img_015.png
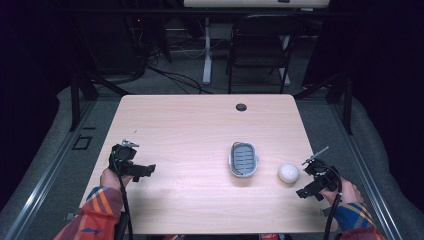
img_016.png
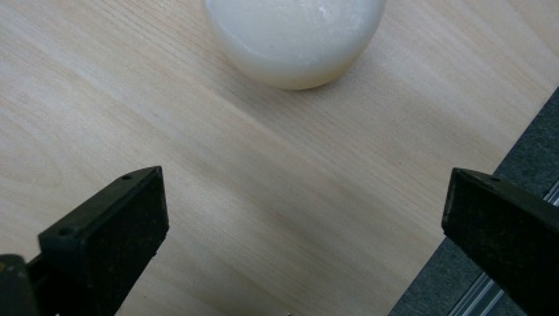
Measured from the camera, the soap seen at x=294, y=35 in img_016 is 9.3 centimetres away.
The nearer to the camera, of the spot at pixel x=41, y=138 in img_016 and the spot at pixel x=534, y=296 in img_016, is the spot at pixel x=534, y=296 in img_016.
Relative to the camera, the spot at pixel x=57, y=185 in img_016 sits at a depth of 14.1 centimetres.
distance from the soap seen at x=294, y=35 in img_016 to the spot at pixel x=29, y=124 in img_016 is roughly 13.5 centimetres
